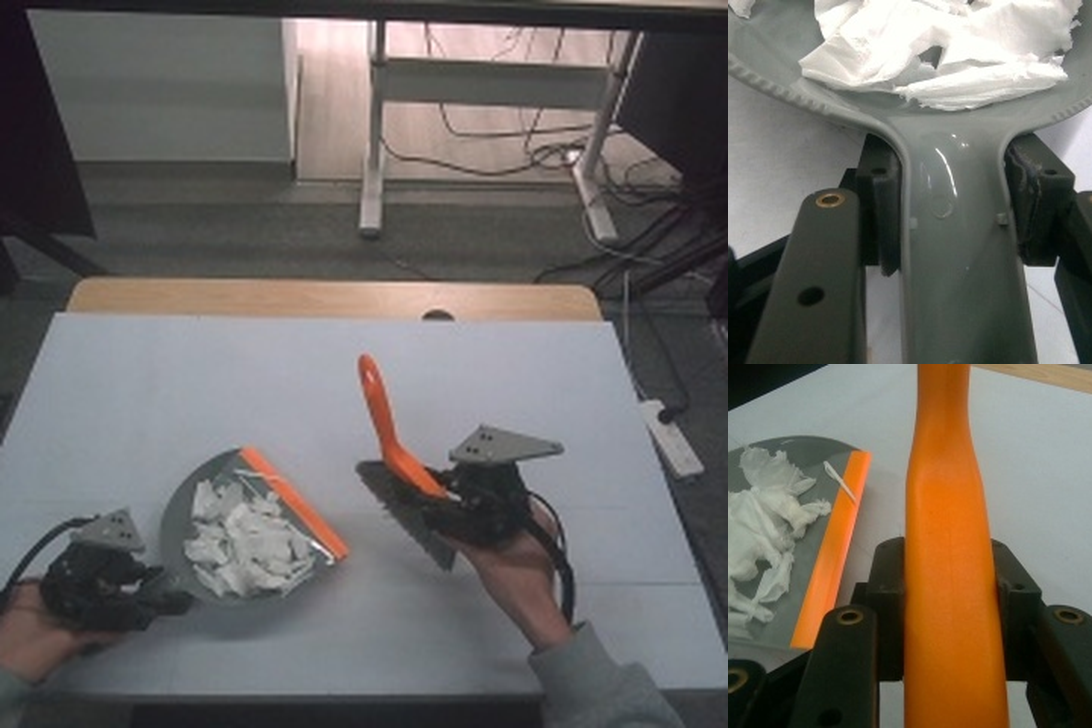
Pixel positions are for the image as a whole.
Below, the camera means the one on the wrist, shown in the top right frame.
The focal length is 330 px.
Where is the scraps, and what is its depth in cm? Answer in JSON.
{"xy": [947, 46], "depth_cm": 10.9}
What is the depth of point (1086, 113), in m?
0.159
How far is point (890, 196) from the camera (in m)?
0.080
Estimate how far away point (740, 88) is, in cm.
12.2
